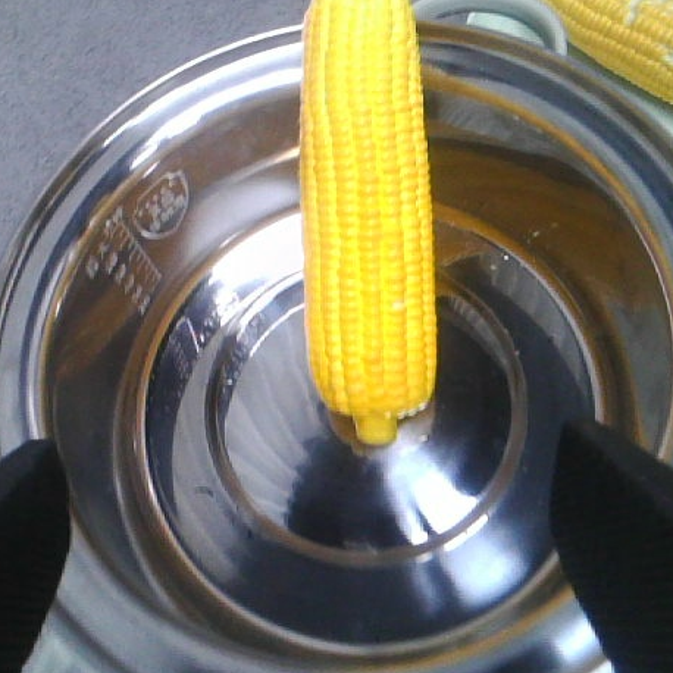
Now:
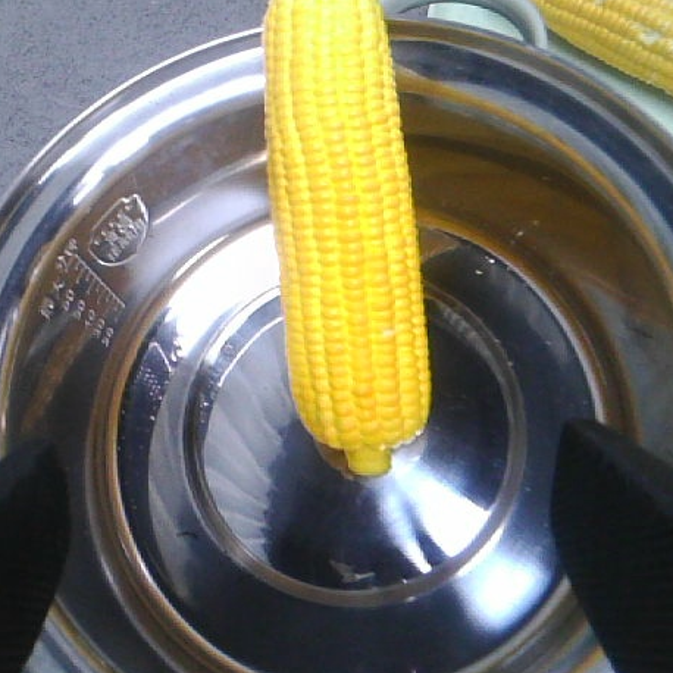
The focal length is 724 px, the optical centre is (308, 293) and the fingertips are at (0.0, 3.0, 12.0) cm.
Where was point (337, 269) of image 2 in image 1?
[355, 243]
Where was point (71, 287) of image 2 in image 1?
[115, 251]
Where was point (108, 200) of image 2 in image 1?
[153, 174]
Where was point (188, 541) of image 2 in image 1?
[204, 497]
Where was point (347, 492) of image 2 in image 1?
[354, 460]
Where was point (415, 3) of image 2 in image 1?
[449, 11]
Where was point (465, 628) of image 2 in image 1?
[456, 592]
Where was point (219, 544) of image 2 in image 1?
[232, 501]
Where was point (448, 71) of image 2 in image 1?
[473, 72]
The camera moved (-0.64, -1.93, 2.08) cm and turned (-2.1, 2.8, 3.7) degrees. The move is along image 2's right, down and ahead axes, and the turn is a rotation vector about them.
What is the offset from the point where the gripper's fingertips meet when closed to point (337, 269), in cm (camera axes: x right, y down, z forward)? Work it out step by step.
In image 1: (355, 243)
Lens distortion: small
With the camera's turn undone = (355, 243) rotated by (2.1, -2.8, -3.7) degrees = (315, 215)
Parallax in y = 215 - 269 = -54 px
Pixels from centre = 215 - 293 = -78 px
Depth = (focal length * move down - pixels from centre * move ahead) / parallax = (724 * (-1.93) - (-78) * 2.08) / (-54) = (-1397.32 - (-162.24)) / (-54) = -1235.08 / (-54) = 22.9 cm
Right of the camera = (x - centre x) * depth / focal length = (337 - 308) * 22.9 / 724 = 0.9 cm
Down from the camera = (y - centre y) * depth / focal length = (269 - 293) * 22.9 / 724 = -0.8 cm
From the fingertips = (right, down, depth) - fingertips = (0.9, -0.8, 22.9) - (0.0, 3.0, 12.0) = (0.9, -3.8, 10.9) cm
Would the fingertips close on that exact spot? no
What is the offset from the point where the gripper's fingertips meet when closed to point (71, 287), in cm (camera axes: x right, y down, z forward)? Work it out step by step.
In image 1: (115, 251)
Lens distortion: small
With the camera's turn undone = (115, 251) rotated by (2.1, -2.8, -3.7) degrees = (73, 237)
Parallax in y = 237 - 287 = -50 px
Pixels from centre = 237 - 293 = -56 px
Depth = (focal length * move down - pixels from centre * move ahead) / parallax = (724 * (-1.93) - (-56) * 2.08) / (-50) = (-1397.32 - (-116.48)) / (-50) = -1280.84 / (-50) = 25.6 cm
Right of the camera = (x - centre x) * depth / focal length = (71 - 308) * 25.6 / 724 = -8.4 cm
Down from the camera = (y - centre y) * depth / focal length = (287 - 293) * 25.6 / 724 = -0.2 cm
From the fingertips = (right, down, depth) - fingertips = (-8.4, -0.2, 25.6) - (0.0, 3.0, 12.0) = (-8.4, -3.2, 13.6) cm
Would the fingertips close on that exact spot? no
